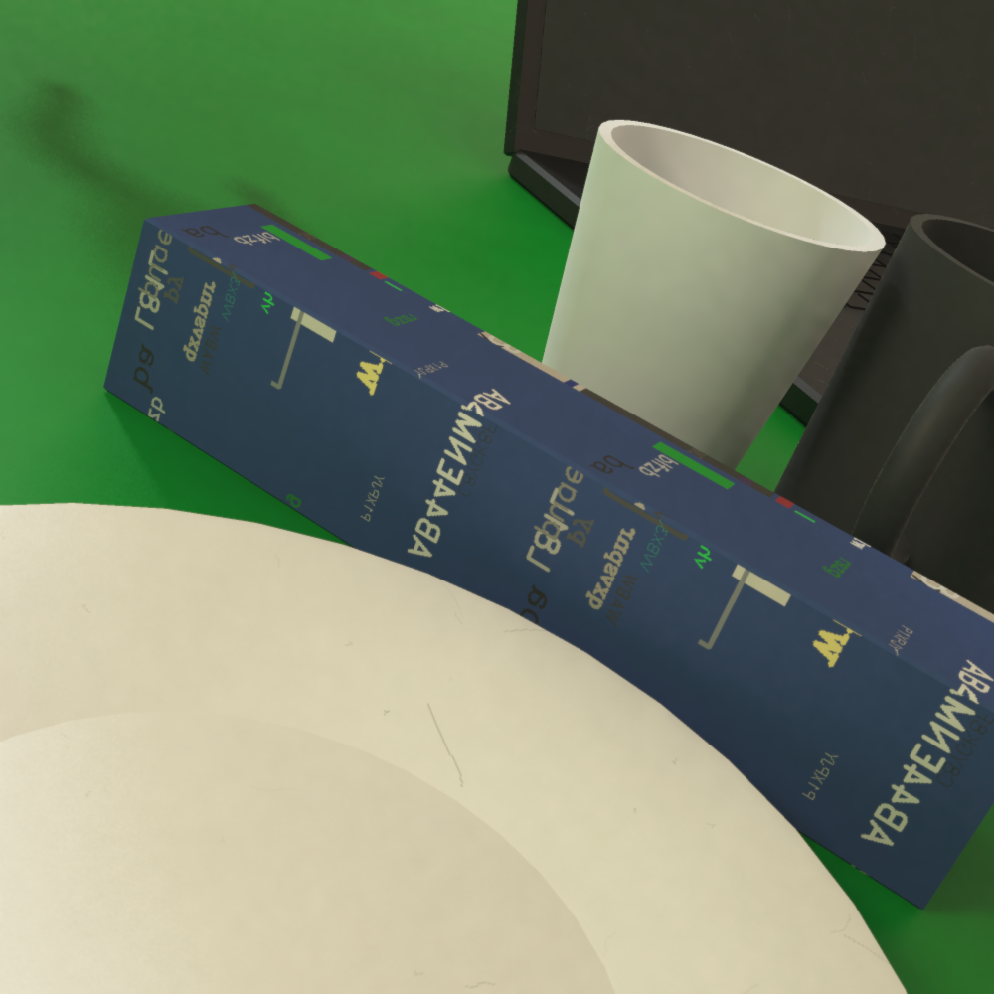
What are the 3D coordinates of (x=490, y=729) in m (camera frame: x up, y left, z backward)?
(-0.040, 0.001, -0.244)

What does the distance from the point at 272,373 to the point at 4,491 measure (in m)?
0.06

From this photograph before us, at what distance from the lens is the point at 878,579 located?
27.1 centimetres

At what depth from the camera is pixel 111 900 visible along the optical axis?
19.2 centimetres

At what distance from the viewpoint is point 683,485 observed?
0.911 ft

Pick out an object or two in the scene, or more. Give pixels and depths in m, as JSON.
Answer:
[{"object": "cup", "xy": [700, 283], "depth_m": 0.315}, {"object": "mug", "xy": [885, 395], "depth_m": 0.339}]

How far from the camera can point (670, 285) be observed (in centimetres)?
31.7

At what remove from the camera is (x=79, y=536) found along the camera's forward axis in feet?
0.80

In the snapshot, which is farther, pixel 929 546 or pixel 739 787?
pixel 929 546

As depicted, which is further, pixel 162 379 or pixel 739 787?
pixel 162 379

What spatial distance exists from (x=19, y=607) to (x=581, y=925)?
10.2 cm

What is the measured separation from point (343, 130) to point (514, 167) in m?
0.07

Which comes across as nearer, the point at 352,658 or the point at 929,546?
the point at 352,658

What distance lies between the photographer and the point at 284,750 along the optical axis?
0.755 ft

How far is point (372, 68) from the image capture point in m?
0.69

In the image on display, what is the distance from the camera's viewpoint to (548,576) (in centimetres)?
27.8

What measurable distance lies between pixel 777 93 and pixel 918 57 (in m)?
0.10

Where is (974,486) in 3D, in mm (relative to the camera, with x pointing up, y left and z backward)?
(2, -110, -329)
